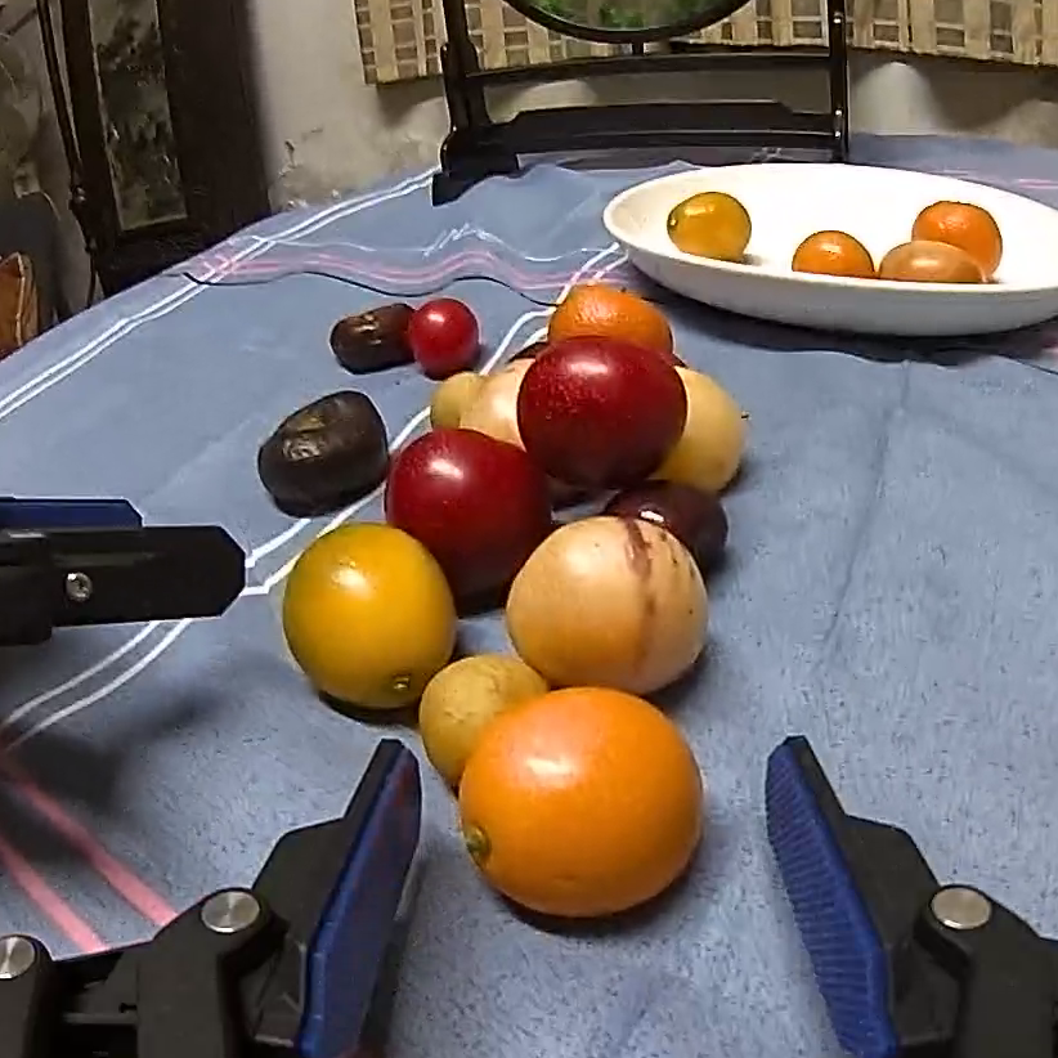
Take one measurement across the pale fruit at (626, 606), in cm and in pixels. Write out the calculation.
Physical size ~ 3.8 cm
Edge pixels: (509, 595), (708, 614)
Size in the image = sqrt((708 - 509)**2 + (614 - 595)**2) = 200 px
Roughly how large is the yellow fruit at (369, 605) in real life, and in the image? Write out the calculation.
Physical size ~ 4.1 cm
Edge pixels: (369, 523), (369, 712)
Size in the image = 712 - 523 = 189 px
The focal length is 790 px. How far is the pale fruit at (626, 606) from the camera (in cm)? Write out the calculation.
Distance from the camera = focal length * physical size / size in the image = 790 * 3.8 / 200 = 15.0 cm
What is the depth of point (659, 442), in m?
0.185
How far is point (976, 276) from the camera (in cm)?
28.0
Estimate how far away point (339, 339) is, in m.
0.330
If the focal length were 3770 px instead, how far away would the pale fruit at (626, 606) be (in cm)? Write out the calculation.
Distance from the camera = focal length * physical size / size in the image = 3770 * 3.8 / 200 = 71.6 cm
